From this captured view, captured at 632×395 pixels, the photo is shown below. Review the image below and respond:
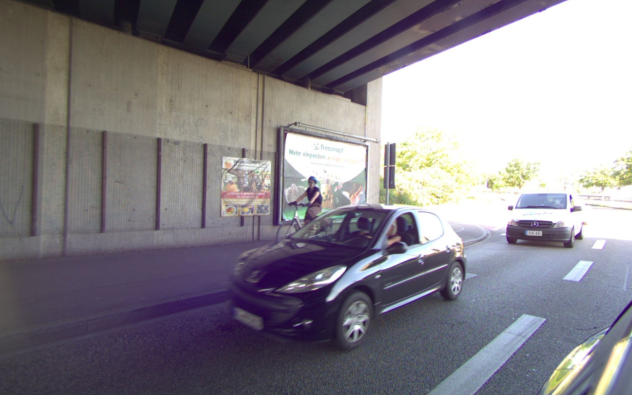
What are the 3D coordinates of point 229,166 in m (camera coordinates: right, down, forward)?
(-2.24, -0.79, 8.49)

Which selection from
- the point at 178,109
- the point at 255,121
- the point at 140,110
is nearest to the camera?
the point at 140,110

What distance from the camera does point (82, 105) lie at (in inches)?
252

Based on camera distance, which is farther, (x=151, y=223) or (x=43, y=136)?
(x=151, y=223)

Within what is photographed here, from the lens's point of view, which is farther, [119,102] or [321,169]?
[321,169]

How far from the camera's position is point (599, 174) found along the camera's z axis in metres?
56.4

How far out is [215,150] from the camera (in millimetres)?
8203

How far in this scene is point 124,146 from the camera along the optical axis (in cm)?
690

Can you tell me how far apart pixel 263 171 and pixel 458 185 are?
48624 mm

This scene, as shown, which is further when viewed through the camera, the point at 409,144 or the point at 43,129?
the point at 409,144

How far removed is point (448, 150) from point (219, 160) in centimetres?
5257

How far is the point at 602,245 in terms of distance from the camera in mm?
10689

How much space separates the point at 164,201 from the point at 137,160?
1.02 meters

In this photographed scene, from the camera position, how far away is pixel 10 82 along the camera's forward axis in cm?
572

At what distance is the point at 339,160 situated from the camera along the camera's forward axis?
35.9 feet

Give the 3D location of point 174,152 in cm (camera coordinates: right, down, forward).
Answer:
(-328, -99, 756)

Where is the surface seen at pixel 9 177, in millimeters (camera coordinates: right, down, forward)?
(-5410, -347, 5740)

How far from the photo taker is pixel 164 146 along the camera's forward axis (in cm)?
743

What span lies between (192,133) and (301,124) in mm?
2921

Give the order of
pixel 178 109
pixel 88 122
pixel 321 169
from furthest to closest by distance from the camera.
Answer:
pixel 321 169, pixel 178 109, pixel 88 122

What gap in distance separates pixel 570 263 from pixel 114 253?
10.1 m

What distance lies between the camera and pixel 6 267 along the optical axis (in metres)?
5.33

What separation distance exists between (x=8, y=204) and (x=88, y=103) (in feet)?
7.34
